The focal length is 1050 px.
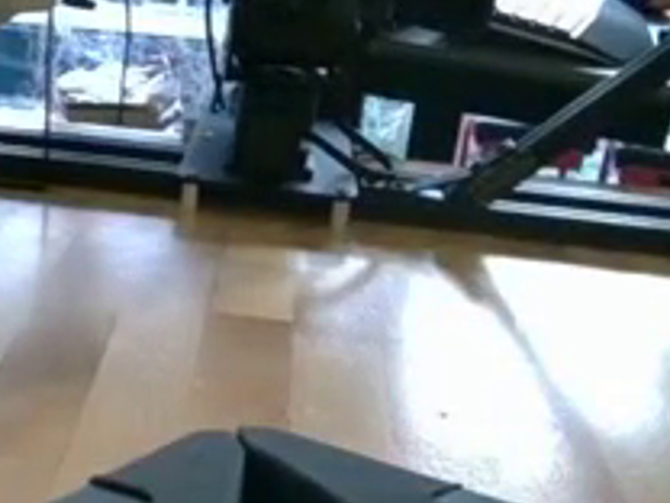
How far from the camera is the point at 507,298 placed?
66.6cm

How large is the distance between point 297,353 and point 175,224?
198mm

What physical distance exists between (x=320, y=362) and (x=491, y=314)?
0.14m

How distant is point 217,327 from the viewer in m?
0.57

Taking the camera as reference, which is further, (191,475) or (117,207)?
(117,207)

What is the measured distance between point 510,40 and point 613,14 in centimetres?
14.0

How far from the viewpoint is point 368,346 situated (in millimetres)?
568

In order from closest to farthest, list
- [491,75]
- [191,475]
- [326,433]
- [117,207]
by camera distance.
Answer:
[191,475]
[326,433]
[117,207]
[491,75]

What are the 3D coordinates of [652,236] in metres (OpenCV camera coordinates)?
(0.220, -0.009, 0.798)

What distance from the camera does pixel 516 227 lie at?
0.79 metres

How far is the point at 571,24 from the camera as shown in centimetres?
119.1

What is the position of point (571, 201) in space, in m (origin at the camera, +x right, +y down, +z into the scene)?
(0.172, -0.036, 0.831)

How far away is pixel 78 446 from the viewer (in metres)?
0.43

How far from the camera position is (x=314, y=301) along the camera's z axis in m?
0.62

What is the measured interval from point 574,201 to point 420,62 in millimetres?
383

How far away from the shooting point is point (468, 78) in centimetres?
116.4

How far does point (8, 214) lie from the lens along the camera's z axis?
0.69 m

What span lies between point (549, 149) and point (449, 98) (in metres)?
0.39

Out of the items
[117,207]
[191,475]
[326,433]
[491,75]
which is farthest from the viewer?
[491,75]

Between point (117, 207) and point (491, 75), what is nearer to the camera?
point (117, 207)

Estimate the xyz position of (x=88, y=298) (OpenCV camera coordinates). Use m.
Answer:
(-0.139, 0.026, 0.575)

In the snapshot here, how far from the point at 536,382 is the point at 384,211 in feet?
0.83
